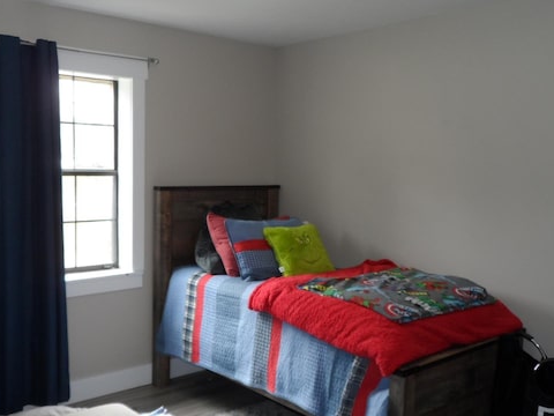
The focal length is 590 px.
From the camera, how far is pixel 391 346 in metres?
2.45

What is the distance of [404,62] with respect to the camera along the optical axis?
12.1ft

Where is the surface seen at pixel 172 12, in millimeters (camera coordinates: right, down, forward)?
(-616, -1154, 3498)

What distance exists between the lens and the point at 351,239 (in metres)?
4.09

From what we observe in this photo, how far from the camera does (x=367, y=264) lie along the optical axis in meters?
3.73

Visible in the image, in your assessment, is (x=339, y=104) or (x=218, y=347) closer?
(x=218, y=347)

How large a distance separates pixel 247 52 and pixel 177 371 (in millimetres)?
2336

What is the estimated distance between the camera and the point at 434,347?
102 inches

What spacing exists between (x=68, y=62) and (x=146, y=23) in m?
0.60

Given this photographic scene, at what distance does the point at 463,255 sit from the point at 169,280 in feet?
6.12

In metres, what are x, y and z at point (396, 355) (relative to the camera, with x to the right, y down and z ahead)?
(0.49, 0.60, 2.43)

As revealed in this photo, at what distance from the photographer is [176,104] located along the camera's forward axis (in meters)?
3.98

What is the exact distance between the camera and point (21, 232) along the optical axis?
10.6 ft

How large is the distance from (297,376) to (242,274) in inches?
30.8

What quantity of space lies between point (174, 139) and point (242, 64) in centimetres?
82

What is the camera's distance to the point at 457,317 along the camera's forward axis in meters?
2.78

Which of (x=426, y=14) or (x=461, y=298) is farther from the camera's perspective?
(x=426, y=14)

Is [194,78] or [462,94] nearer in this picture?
[462,94]

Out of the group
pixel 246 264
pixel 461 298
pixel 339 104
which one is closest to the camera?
pixel 461 298

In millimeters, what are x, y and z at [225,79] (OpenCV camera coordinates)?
(-368, -922, 4251)

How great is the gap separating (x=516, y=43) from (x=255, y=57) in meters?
1.93

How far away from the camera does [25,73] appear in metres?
3.23

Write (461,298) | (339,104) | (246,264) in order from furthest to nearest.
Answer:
(339,104)
(246,264)
(461,298)
